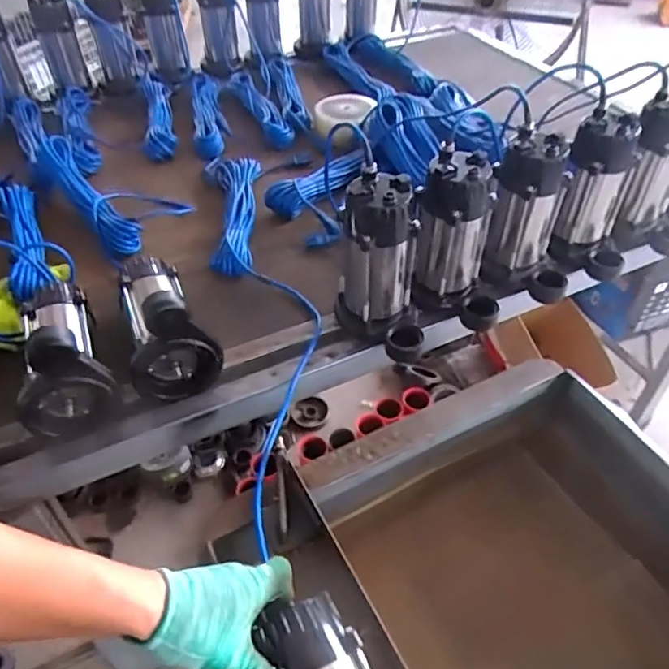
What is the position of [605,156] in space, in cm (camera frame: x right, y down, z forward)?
(40.3, -26.5, 84.2)

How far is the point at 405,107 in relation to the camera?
119.5cm

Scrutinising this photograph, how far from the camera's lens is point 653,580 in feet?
2.448

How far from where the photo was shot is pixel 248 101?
4.532 ft

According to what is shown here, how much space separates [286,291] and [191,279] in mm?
217

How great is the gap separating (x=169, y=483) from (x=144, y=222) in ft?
2.591

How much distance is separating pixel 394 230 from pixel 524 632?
0.586 metres

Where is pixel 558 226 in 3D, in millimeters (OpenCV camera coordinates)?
(376, -182, 950)

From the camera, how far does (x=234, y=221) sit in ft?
3.394

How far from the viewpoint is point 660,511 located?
0.764 m

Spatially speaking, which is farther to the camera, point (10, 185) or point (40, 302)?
point (10, 185)

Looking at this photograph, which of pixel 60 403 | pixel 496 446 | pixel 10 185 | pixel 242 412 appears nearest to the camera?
pixel 60 403

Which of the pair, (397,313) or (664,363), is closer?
(397,313)

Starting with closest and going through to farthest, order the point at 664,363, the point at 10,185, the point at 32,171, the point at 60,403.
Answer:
the point at 60,403, the point at 10,185, the point at 32,171, the point at 664,363

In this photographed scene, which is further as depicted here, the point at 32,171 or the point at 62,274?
the point at 32,171

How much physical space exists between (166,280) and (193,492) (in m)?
0.866

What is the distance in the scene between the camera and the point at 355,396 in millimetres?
1699

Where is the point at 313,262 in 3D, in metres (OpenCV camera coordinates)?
(-0.038, -0.131, 1.024)

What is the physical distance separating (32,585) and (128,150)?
3.479 feet

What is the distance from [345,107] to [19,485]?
0.984 meters

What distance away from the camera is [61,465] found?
713 mm

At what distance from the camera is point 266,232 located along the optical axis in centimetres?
107.8

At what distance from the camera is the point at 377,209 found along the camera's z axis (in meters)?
0.710
